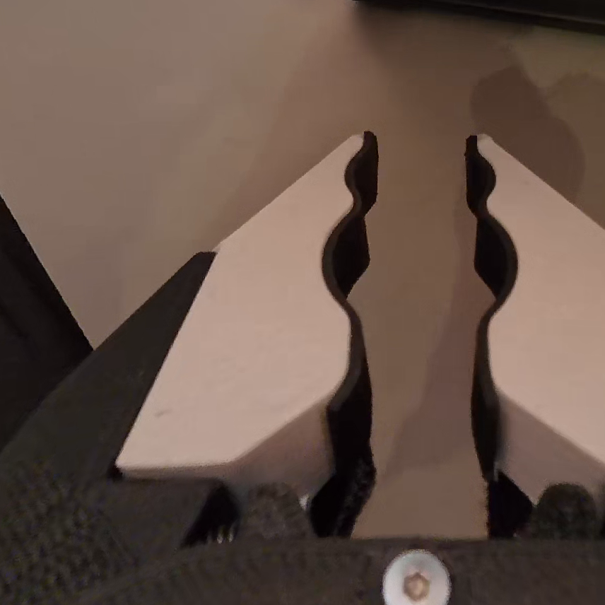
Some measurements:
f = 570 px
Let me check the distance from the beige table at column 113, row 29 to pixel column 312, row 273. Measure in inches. I'd say 10.6 inches.
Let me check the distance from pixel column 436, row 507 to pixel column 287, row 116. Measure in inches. I'd say 6.5 inches.
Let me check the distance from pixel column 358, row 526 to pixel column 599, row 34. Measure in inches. I'd say 7.9 inches.
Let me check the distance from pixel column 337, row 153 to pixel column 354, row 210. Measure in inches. I'd say 0.8 inches.
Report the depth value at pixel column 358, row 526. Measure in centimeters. 22.0 centimeters from the camera.
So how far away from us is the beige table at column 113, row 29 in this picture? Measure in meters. It's roughly 0.301 meters from the lens.
